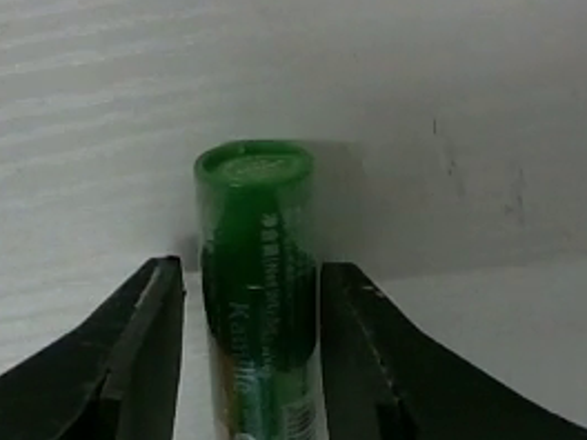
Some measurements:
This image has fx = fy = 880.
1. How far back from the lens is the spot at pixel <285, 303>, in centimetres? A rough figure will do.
14 cm
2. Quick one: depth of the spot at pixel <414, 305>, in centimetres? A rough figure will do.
16 cm
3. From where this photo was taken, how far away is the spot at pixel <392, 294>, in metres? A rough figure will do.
0.16 m
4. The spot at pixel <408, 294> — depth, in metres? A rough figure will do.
0.16 m
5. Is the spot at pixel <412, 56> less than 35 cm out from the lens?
yes
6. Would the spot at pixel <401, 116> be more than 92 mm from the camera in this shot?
yes
